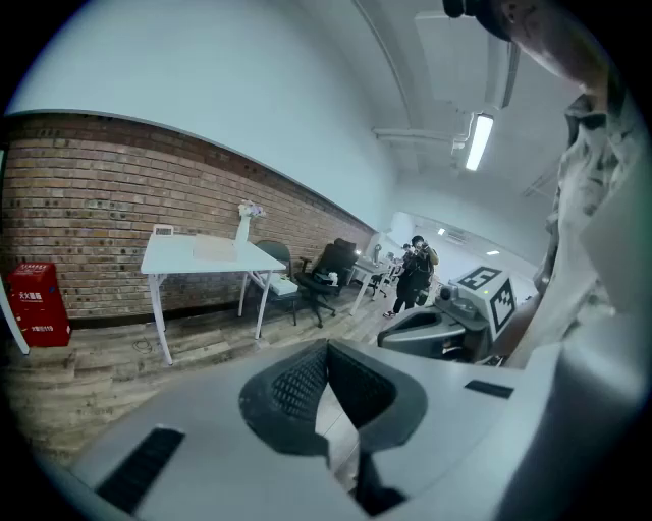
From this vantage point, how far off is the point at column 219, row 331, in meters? 1.165 meters, roughly.
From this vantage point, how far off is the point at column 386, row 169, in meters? 2.778 meters, roughly.
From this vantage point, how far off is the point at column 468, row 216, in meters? 2.498 meters, roughly.
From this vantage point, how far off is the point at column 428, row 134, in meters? 1.567 meters, roughly.
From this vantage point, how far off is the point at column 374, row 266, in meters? 2.495 meters, roughly.
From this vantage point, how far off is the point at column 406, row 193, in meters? 3.281 meters, roughly.
